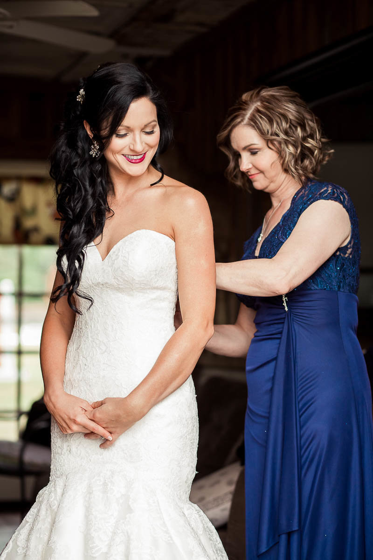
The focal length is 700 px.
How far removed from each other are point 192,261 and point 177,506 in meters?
0.66

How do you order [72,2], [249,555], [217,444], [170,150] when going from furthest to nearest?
1. [170,150]
2. [217,444]
3. [72,2]
4. [249,555]

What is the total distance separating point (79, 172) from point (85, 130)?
0.42 feet

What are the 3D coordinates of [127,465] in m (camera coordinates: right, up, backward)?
(-0.16, -0.50, -1.89)

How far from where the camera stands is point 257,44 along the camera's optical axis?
460cm

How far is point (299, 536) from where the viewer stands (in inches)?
82.4

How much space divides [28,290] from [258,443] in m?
5.26

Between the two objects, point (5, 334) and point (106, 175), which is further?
point (5, 334)

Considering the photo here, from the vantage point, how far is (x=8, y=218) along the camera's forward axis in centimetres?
700

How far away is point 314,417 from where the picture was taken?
2.11 meters

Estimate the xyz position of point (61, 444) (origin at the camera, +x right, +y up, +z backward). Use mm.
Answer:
(-363, -475, -2021)

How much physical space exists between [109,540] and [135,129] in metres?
1.09

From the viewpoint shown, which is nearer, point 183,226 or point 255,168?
point 183,226

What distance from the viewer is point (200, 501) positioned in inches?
134

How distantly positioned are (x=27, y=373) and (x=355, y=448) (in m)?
5.40

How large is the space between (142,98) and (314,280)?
77cm

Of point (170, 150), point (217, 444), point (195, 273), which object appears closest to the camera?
point (195, 273)

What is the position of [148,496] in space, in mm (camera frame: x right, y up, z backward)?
(-100, -573, -1852)

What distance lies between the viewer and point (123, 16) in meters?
4.98

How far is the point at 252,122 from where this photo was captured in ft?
7.62

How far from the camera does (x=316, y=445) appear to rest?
6.88 feet

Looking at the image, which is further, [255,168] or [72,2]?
[72,2]

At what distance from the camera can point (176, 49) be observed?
5.86 meters
